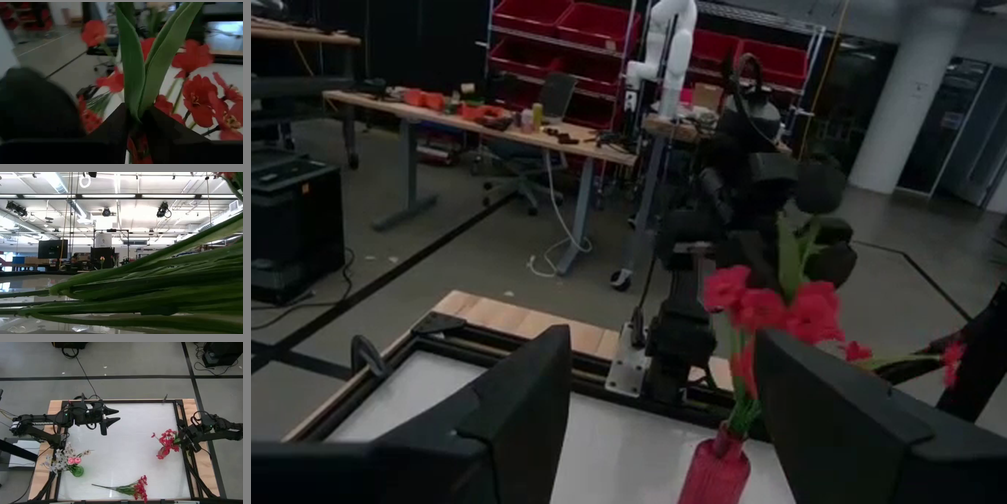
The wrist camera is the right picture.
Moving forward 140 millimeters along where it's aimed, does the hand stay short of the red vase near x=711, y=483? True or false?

True.

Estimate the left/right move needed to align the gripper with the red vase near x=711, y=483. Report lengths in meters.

About 0.078 meters right.

